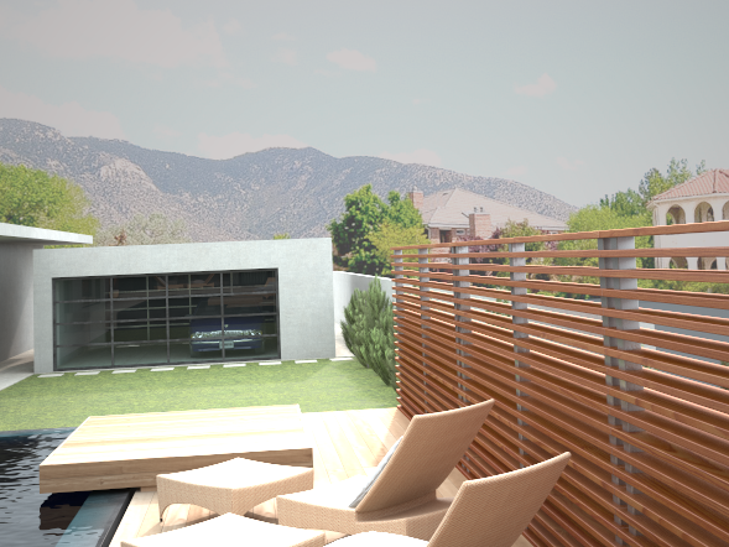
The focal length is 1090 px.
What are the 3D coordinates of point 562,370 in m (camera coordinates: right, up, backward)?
(1.00, -0.48, -5.59)

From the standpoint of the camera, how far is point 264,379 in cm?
2171

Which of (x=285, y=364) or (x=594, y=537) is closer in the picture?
(x=594, y=537)

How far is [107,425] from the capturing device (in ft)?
33.3

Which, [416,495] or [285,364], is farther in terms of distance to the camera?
[285,364]

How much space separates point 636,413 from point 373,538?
126 cm

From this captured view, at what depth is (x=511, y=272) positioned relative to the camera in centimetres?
667

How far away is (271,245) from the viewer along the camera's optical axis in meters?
25.7

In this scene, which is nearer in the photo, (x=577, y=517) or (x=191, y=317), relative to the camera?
(x=577, y=517)

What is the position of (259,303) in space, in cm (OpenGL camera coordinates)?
(-245, -69, -2580)

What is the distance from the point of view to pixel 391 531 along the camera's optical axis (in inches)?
236

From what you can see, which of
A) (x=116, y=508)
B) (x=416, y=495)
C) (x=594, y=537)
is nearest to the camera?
(x=594, y=537)

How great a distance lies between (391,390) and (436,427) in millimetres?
12937

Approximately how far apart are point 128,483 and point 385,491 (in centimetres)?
289

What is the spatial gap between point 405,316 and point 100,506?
410 cm

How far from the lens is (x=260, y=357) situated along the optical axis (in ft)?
84.7

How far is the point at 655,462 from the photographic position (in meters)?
4.51

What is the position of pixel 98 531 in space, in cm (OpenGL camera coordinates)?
(-169, -163, -724)

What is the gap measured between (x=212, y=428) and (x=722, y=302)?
21.7 ft

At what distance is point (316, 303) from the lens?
1016 inches

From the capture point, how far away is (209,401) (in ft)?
60.7

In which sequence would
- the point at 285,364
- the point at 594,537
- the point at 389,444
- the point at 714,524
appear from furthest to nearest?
1. the point at 285,364
2. the point at 389,444
3. the point at 594,537
4. the point at 714,524

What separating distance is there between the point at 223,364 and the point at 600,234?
21198mm
